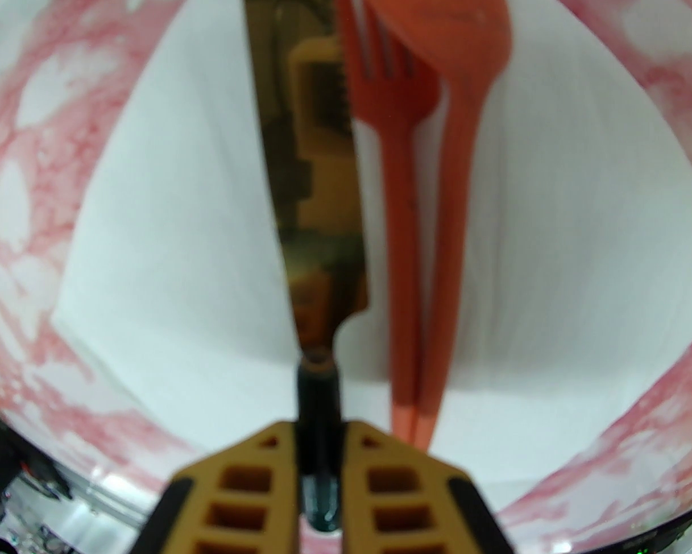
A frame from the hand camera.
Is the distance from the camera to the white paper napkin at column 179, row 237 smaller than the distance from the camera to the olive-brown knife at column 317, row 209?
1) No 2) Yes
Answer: 1) No
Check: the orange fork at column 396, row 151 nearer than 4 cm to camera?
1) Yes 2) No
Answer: 2) No
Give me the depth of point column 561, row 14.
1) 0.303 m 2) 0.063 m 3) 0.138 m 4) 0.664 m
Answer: 2) 0.063 m
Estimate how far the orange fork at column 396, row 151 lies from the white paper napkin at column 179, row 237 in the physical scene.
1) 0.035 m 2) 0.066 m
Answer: 2) 0.066 m
